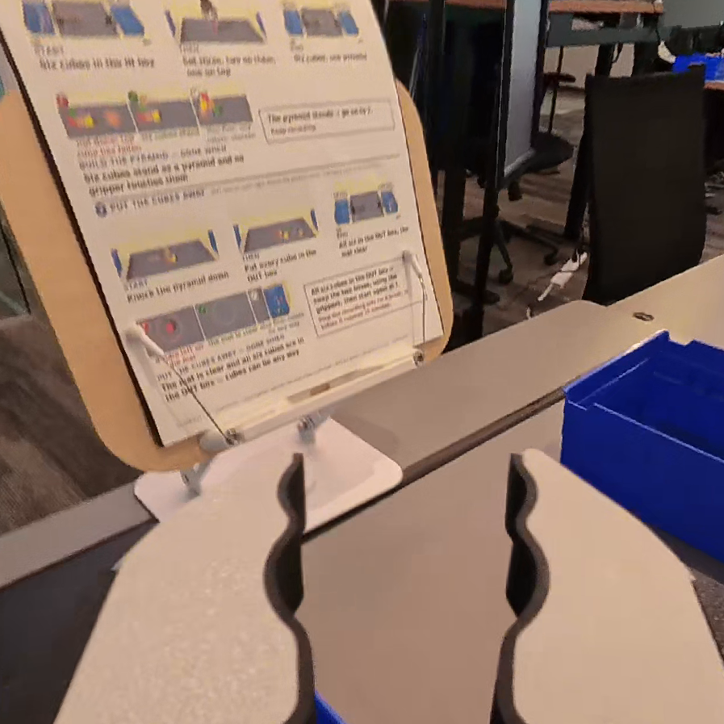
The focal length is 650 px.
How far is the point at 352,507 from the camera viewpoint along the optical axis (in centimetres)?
60.2

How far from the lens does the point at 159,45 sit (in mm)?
467

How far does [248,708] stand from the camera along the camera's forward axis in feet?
0.221

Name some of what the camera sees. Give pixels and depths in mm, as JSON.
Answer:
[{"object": "dark mat", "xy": [392, 576], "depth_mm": 524}, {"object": "instruction board", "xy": [182, 98], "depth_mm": 472}]

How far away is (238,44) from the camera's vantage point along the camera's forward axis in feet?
1.649

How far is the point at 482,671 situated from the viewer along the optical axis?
17.18 inches

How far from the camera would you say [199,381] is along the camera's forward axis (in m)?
0.466

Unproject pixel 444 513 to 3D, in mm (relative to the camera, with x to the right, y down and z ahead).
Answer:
(80, 148, 599)

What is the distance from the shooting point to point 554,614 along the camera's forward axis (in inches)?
3.13

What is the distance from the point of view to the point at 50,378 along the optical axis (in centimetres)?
235.2
